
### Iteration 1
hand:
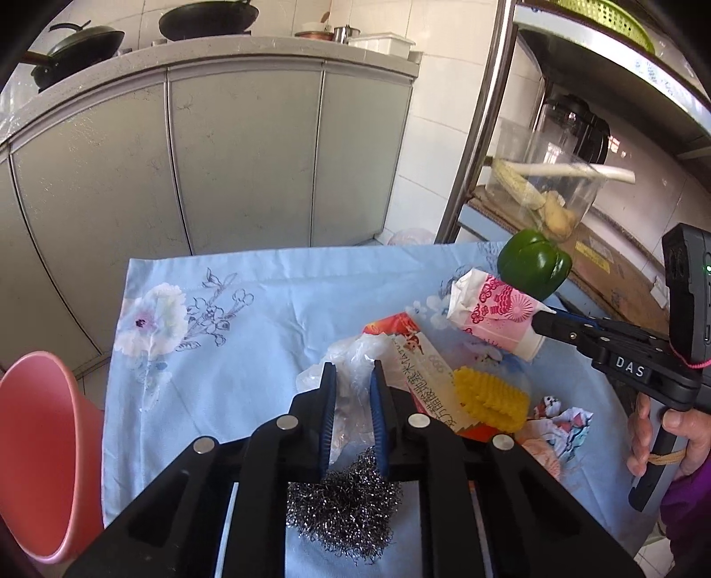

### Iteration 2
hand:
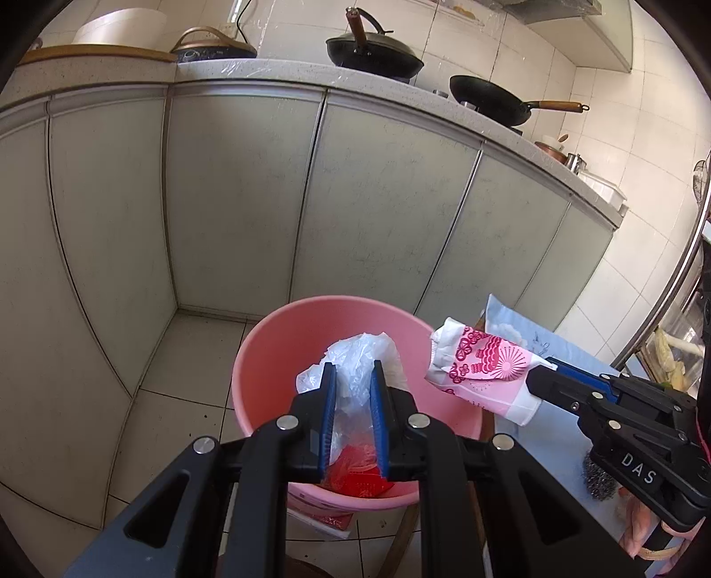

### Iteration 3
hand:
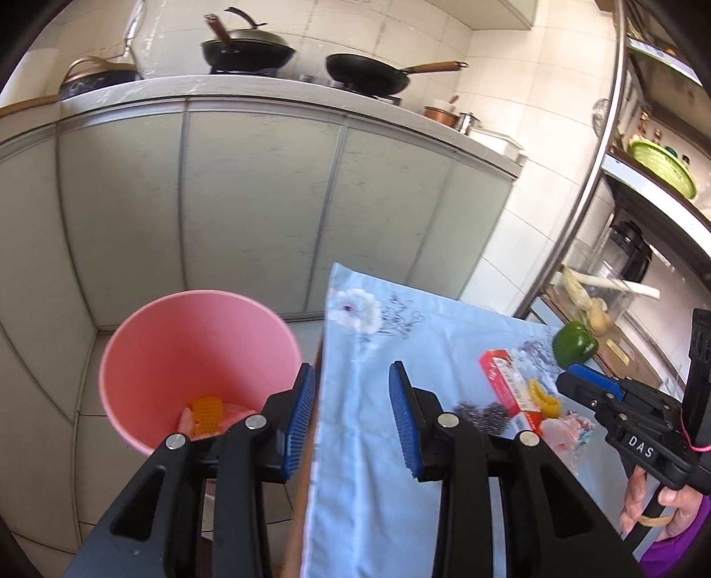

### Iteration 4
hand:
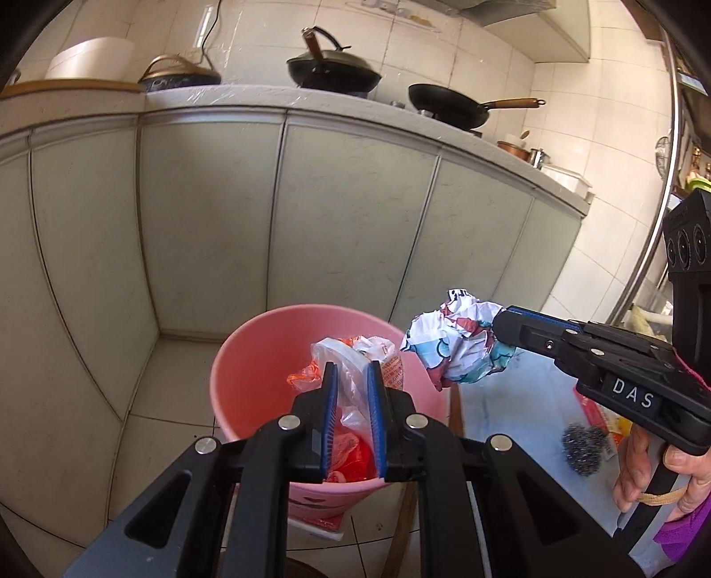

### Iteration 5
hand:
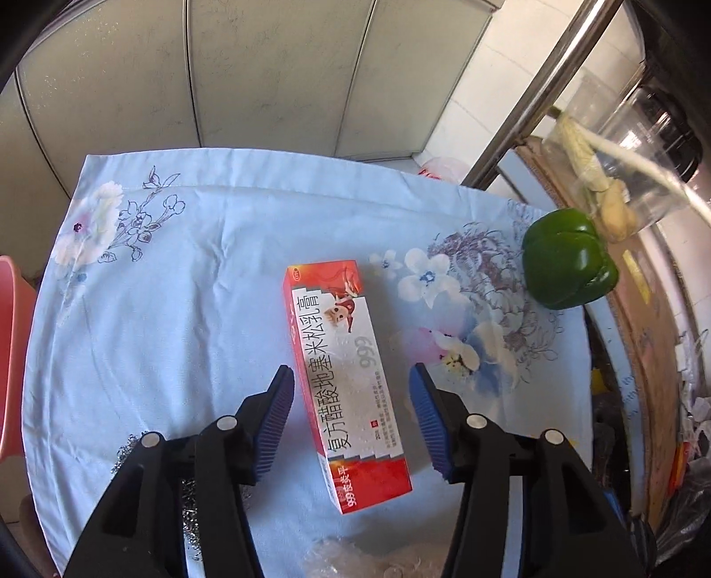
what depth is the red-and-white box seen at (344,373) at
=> 13.2 centimetres.
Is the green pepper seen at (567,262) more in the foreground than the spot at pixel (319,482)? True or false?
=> False.
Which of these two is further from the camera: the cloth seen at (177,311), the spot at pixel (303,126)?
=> The spot at pixel (303,126).
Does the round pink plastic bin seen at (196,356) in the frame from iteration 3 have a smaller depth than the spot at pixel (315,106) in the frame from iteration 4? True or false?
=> True.
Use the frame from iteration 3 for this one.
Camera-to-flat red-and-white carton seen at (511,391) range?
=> 29.4 centimetres.
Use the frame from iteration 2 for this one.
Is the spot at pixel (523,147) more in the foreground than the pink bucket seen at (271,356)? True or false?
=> False.
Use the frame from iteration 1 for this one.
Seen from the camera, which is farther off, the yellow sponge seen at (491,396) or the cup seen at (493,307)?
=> The cup.
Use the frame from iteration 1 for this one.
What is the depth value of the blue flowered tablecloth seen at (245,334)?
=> 21.5 centimetres.
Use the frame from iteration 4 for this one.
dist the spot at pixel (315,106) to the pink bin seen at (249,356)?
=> 53.3 centimetres.
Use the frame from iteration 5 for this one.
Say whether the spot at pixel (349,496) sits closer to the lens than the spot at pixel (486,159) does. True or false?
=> True.
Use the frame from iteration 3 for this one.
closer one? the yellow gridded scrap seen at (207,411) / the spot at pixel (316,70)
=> The yellow gridded scrap seen at (207,411).
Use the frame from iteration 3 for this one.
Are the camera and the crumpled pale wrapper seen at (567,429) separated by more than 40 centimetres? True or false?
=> False.
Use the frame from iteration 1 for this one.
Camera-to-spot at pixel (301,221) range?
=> 83.5 centimetres.
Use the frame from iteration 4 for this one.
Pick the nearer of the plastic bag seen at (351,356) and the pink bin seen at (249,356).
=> The plastic bag.
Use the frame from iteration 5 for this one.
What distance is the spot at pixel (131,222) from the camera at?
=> 15.3 centimetres.
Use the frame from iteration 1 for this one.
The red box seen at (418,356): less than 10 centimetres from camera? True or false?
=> False.
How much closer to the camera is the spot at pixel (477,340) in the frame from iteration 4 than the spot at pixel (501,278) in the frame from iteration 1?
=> 16.4 centimetres.
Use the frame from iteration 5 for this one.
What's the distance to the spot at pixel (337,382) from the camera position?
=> 13.0 centimetres.
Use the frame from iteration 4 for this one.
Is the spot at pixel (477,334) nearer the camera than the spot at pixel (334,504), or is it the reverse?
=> The spot at pixel (477,334).
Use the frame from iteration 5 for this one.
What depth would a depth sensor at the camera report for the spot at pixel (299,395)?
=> 14.7 centimetres.
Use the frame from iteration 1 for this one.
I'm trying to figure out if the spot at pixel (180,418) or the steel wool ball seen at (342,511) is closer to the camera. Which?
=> The steel wool ball seen at (342,511).
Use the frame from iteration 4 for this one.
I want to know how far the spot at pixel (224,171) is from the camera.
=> 54.0 centimetres.
